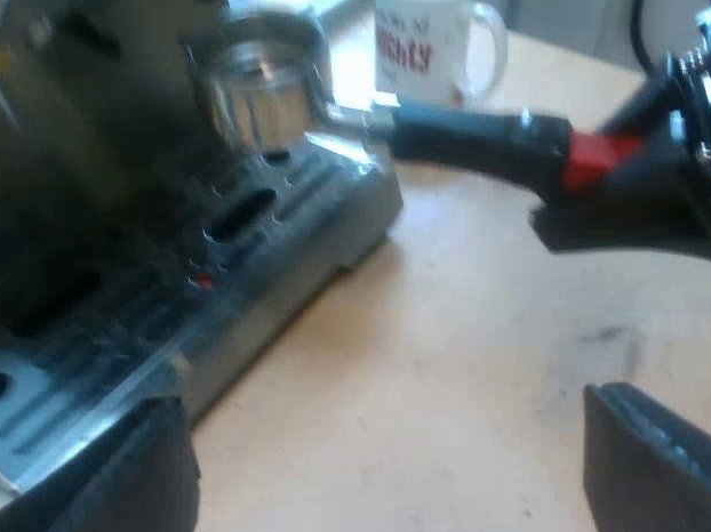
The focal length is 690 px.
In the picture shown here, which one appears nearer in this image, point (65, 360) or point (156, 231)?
point (65, 360)

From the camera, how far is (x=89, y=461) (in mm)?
93

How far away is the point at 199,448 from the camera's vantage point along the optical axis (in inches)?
14.91

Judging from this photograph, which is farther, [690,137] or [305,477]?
[305,477]

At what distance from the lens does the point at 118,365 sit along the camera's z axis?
349 mm

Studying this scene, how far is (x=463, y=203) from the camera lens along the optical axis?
51.6cm

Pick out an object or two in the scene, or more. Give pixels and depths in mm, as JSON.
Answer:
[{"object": "wooden table", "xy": [449, 355], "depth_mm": 419}, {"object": "white mug", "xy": [432, 41], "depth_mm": 558}, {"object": "metal holder", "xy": [261, 87], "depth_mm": 296}]

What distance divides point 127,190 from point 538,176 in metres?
0.269

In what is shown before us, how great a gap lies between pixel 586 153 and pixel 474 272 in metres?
0.203

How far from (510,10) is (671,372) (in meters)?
1.403

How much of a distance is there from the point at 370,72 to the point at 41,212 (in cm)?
34.5

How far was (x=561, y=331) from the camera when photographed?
431mm

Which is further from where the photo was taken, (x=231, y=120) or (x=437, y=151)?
(x=231, y=120)

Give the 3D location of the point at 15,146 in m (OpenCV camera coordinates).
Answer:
(-0.177, -0.062, 0.368)

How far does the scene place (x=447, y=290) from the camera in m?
0.456

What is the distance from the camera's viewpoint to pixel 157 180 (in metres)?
0.443

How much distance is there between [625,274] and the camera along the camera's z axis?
0.464 meters

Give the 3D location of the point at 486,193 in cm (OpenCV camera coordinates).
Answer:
(9.9, -5.5, 52.4)
